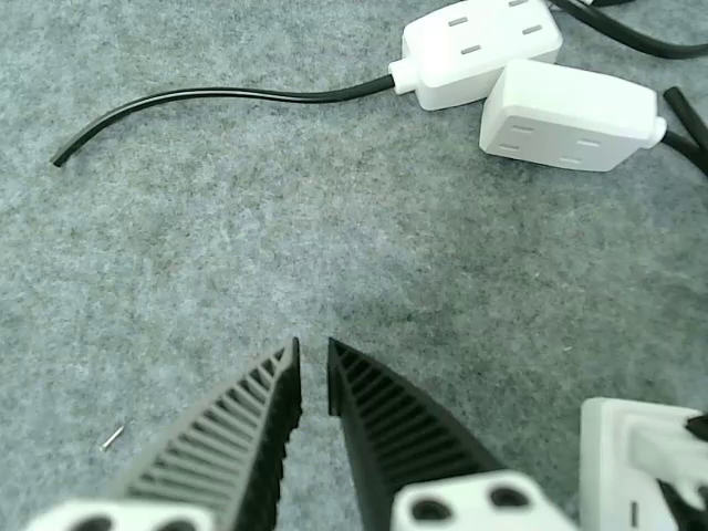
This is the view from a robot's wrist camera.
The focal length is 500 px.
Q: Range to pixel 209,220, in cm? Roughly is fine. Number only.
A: 18
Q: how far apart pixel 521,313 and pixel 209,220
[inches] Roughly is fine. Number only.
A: 4
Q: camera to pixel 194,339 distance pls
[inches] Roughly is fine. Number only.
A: 7
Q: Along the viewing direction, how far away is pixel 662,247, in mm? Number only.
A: 176
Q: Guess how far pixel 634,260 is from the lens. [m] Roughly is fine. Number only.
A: 0.18
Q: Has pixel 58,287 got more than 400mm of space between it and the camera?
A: no
